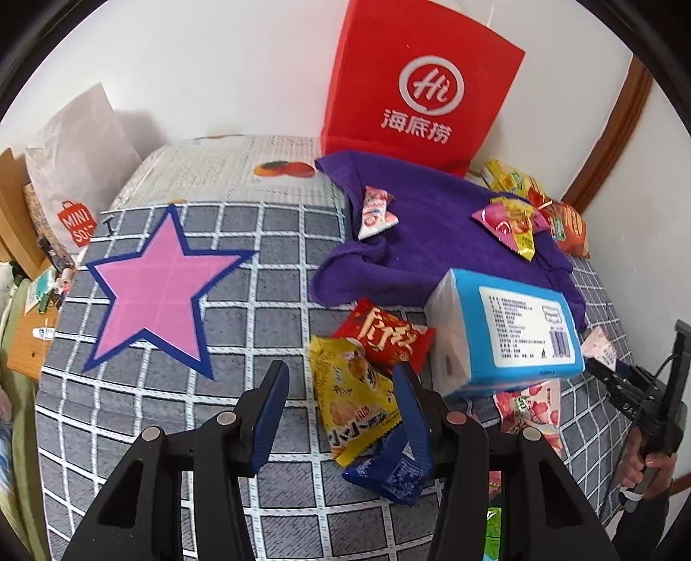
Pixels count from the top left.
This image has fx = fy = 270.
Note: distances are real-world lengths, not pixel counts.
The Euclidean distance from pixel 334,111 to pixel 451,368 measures 309 millimeters.
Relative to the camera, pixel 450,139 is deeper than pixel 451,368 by 123 millimeters.
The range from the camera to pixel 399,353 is 182 millimeters.
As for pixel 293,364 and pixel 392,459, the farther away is pixel 293,364.
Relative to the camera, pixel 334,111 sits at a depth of 267 millimeters.
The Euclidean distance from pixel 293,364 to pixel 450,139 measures 346 millimeters.
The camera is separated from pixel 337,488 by 142 millimeters.
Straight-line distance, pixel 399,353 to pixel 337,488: 104 millimeters.
